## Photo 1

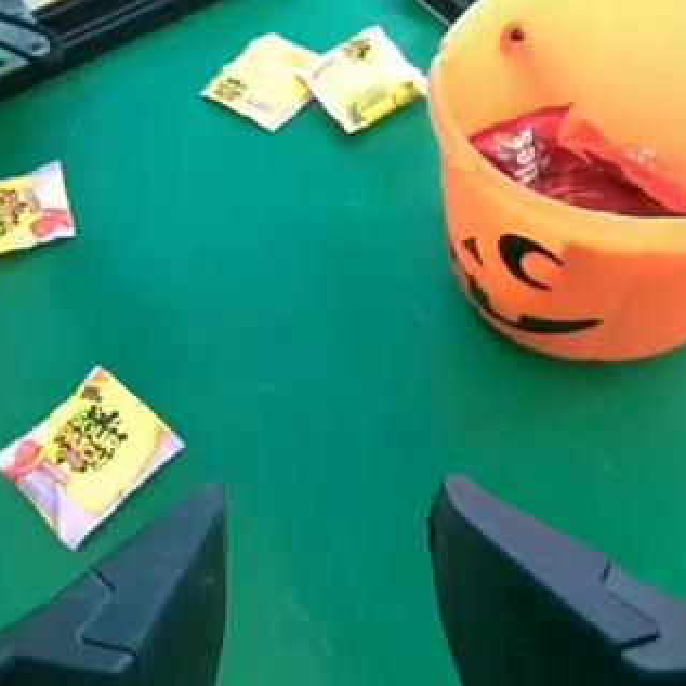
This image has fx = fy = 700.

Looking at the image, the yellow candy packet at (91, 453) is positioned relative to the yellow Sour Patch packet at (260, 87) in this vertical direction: down.
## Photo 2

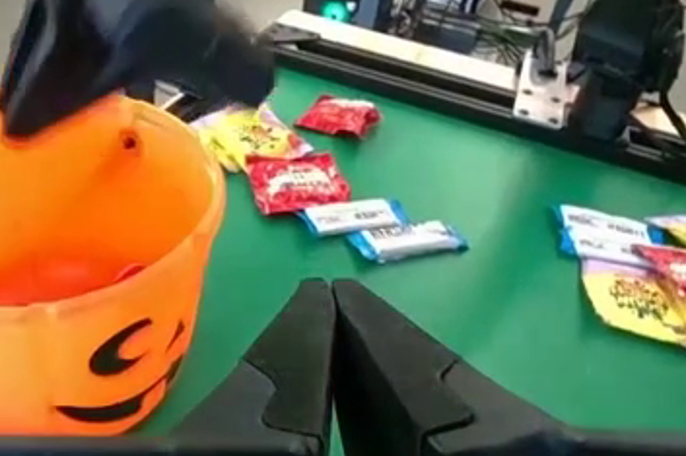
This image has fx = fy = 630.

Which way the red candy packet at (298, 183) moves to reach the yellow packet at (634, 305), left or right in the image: right.
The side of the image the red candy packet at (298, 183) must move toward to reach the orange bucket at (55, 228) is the left.
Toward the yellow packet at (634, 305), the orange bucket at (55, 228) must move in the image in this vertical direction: down.
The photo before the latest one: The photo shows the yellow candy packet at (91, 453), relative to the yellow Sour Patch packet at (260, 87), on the left.
